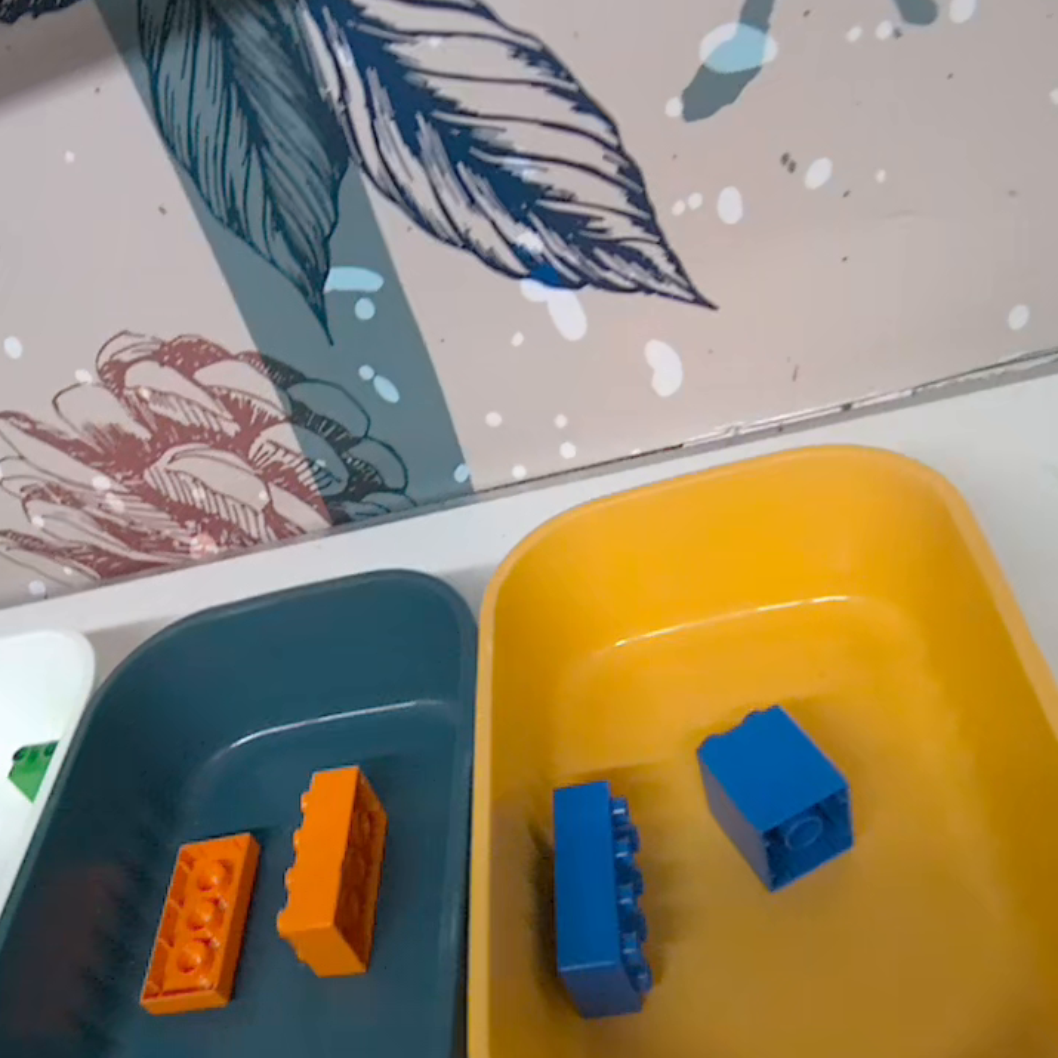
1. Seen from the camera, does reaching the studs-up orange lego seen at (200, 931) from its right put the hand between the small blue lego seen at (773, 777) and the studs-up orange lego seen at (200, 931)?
Yes.
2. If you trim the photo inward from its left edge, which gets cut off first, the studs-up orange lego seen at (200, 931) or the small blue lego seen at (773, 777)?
The studs-up orange lego.
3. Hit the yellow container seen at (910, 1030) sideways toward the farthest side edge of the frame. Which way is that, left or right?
Left.
